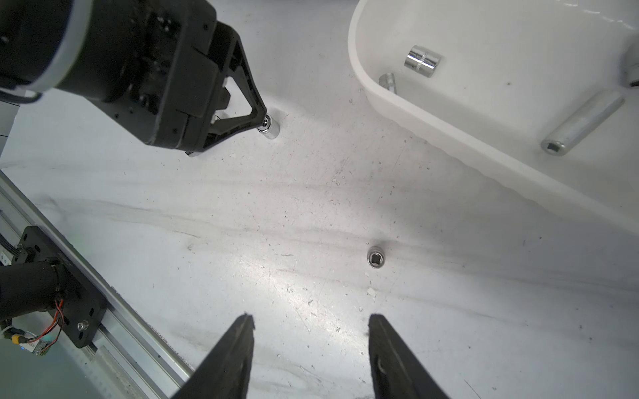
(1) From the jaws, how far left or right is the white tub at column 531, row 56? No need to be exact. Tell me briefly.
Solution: Roughly 18 centimeters right.
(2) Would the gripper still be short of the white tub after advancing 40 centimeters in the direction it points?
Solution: No
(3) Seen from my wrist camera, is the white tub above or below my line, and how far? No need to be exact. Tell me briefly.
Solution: Around 10 centimeters up, I think.
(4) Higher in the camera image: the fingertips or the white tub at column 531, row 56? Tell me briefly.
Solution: The white tub at column 531, row 56 is higher in the camera image.
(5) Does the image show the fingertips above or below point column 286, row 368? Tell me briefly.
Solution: The fingertips appear above point column 286, row 368 in the image.
